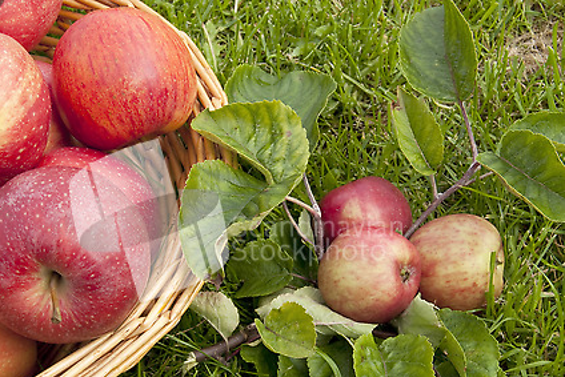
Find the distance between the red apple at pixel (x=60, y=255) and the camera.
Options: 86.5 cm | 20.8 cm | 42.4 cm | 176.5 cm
42.4 cm
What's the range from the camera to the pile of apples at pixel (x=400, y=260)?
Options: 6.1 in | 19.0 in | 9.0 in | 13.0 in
19.0 in
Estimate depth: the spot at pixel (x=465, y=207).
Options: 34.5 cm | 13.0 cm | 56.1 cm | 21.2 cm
56.1 cm
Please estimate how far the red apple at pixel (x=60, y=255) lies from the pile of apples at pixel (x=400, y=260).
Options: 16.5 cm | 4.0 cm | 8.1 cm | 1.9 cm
16.5 cm
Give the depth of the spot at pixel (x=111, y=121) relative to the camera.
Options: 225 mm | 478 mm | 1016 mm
478 mm
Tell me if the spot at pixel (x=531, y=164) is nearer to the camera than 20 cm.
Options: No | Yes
No
